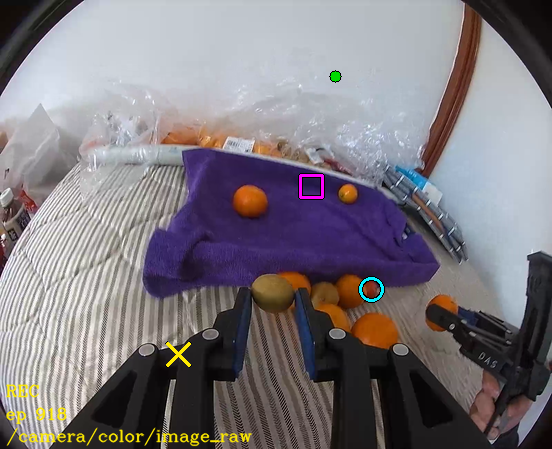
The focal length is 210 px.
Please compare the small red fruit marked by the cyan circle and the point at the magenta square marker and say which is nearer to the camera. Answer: small red fruit marked by the cyan circle
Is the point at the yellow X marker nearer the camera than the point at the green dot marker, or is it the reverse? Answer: point at the yellow X marker
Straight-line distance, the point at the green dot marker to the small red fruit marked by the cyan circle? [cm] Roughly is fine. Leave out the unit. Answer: 47
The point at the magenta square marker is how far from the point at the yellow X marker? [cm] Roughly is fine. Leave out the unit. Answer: 32
